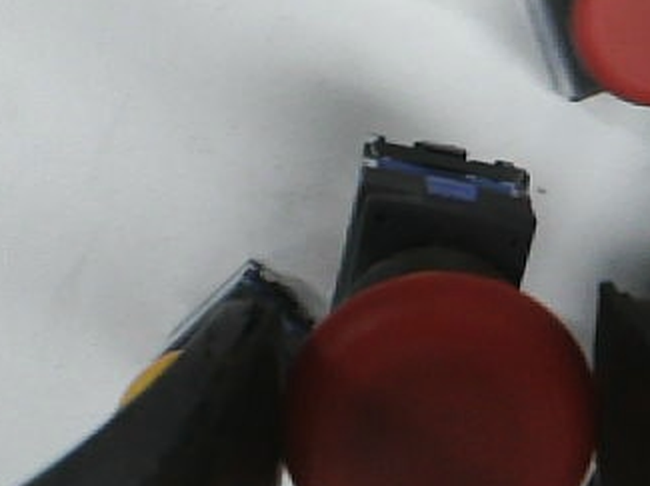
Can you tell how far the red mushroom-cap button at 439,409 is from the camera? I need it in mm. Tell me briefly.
Looks like 118 mm.
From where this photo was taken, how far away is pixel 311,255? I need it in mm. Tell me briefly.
Close to 287 mm.
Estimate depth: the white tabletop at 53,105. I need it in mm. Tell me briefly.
It's about 281 mm away.
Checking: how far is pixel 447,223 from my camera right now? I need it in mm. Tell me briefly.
Roughly 166 mm.
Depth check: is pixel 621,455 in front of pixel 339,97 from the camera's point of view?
yes
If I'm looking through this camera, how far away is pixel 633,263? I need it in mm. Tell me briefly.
That's 283 mm.
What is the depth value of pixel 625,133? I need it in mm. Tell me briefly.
275 mm.
